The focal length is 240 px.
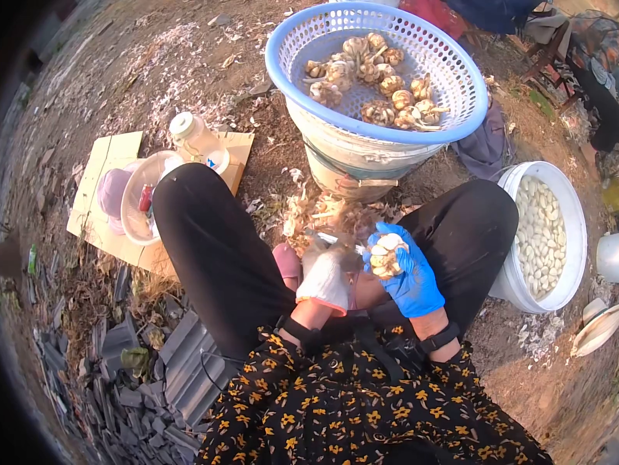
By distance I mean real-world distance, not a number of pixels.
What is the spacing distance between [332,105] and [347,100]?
0.177 feet

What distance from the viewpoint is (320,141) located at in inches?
13.73

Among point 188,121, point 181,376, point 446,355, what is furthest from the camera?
point 181,376

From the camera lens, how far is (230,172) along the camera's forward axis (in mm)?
687

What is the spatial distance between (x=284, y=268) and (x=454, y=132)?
50.9 centimetres

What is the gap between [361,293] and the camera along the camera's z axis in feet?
1.81

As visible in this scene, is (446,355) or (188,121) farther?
(188,121)

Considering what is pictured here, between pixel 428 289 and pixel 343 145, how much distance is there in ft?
0.77

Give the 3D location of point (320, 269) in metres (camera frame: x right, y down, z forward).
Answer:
(0.016, 0.053, 0.340)

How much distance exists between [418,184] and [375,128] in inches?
19.95

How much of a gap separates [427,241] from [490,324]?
1.882 ft

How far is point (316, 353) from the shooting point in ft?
1.09

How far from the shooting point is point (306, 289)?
13.27 inches

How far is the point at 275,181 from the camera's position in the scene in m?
0.71

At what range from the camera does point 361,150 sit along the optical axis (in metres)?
0.32

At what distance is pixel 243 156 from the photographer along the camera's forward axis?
0.70m

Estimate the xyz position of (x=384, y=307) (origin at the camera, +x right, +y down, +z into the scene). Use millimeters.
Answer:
(120, 123, 360)

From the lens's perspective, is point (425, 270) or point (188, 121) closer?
point (425, 270)

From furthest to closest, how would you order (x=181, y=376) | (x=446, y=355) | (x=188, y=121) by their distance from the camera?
(x=181, y=376) → (x=188, y=121) → (x=446, y=355)

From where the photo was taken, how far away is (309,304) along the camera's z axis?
334 millimetres

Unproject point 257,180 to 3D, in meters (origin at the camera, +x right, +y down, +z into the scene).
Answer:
(-0.165, -0.161, 0.714)

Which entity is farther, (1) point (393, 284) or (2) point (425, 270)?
(1) point (393, 284)

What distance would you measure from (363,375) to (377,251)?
0.17 metres
